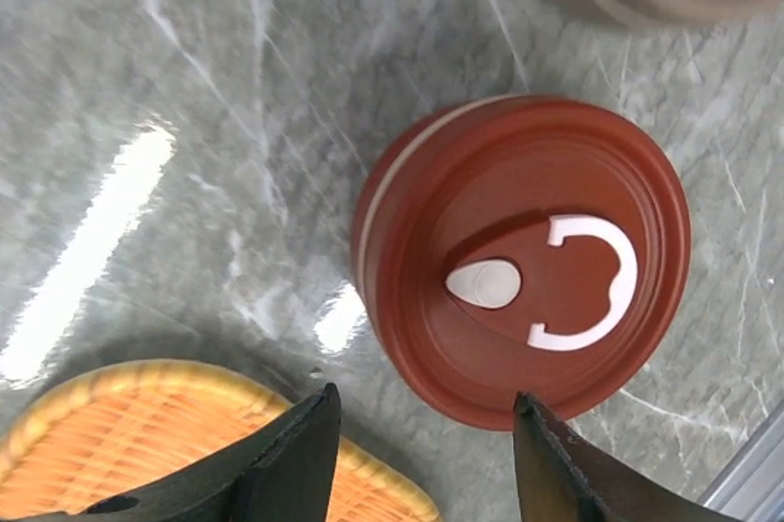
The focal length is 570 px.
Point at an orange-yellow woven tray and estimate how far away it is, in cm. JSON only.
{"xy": [120, 426], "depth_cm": 21.4}
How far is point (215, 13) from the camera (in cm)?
19.0
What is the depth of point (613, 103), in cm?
24.5
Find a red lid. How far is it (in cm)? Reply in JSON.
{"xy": [524, 233], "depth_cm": 18.0}
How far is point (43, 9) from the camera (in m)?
0.177
